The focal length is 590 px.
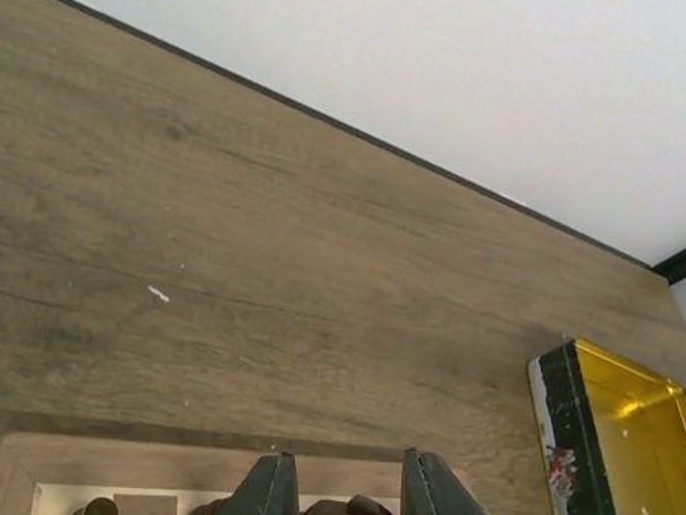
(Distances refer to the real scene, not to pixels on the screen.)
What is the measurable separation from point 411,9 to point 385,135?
14.6 cm

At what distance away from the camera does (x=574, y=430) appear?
473mm

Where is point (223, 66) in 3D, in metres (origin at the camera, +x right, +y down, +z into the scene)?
(-0.111, -0.179, 0.555)

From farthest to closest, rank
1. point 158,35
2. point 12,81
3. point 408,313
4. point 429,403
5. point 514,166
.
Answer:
point 514,166
point 158,35
point 408,313
point 429,403
point 12,81

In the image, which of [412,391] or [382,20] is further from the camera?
[382,20]

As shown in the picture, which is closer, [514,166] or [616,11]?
[616,11]

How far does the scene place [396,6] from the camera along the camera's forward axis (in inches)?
20.45

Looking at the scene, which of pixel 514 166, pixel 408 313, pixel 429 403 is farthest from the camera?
pixel 514 166

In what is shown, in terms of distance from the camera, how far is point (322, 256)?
47.0cm

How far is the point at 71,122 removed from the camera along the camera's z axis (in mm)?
403

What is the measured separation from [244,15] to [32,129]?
218 mm

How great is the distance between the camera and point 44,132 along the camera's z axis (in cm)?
38.6

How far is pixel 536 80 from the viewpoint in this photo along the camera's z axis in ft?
1.952

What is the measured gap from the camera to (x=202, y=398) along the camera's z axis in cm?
34.7

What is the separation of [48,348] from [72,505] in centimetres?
9.1

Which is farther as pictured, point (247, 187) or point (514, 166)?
point (514, 166)

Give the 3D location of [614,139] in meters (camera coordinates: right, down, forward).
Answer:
(0.312, -0.135, 0.671)

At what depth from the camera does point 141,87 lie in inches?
18.06

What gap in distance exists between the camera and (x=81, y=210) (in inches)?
14.56

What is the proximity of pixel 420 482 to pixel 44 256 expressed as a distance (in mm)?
320

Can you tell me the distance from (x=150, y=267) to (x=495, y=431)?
29.8 centimetres

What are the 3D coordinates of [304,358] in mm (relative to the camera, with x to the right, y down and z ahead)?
(-26, 70, 406)

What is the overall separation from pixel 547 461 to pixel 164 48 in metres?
0.485
